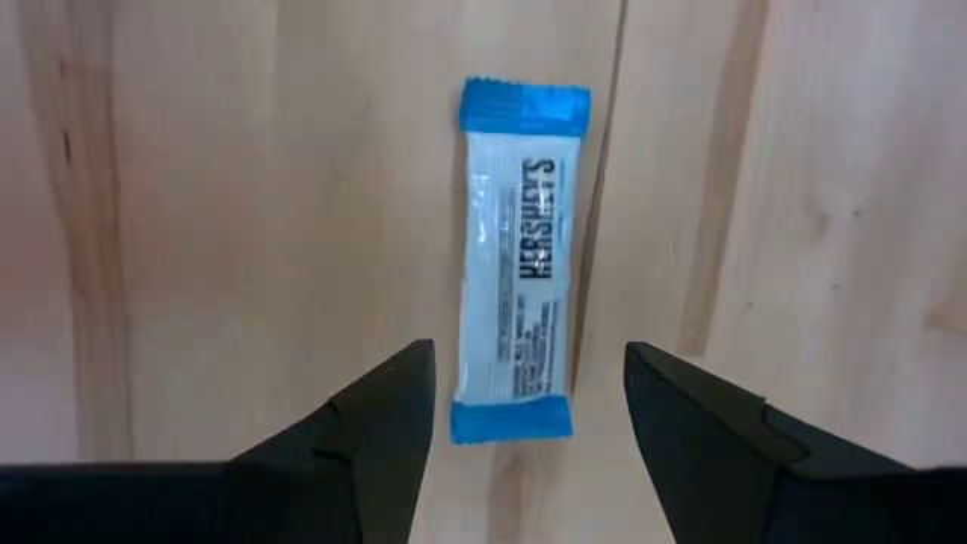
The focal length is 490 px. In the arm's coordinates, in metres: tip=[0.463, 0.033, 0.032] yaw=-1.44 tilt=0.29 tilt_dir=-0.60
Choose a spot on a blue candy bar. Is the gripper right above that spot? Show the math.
Blue candy bar: pixel (519, 260)
Spot straight below the gripper: (509, 336)
Gap right in the image ≈ 0.003 m
Gap up in the image ≈ 0.020 m
Image right, in the arm's axes = (cos(yaw), sin(yaw)) = (cos(-1.44), sin(-1.44)) = (0.130, -0.991)
Image up, in the arm's axes = (-sin(yaw), cos(yaw)) = (0.991, 0.130)
Move = gap right · image right + gap up · image up = 0.003 · (0.130, -0.991) + 0.020 · (0.991, 0.130) = (0.020, 0.000) m
Goal = tip + move = (0.463, 0.033) + (0.020, 0.000) = (0.483, 0.033) m
Length of the move = √(0.020² + 0.000²) = 0.02000 m
Lined up (within 0.02 m)? 0.02000 ≥ 0.02, so no
